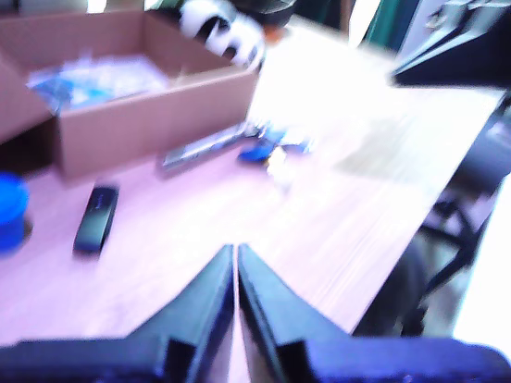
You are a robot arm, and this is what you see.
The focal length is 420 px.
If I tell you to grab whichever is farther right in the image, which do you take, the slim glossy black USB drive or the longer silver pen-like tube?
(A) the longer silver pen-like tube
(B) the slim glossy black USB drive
A
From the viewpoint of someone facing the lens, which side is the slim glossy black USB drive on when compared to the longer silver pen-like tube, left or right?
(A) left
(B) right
B
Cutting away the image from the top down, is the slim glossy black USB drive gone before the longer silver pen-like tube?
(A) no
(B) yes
A
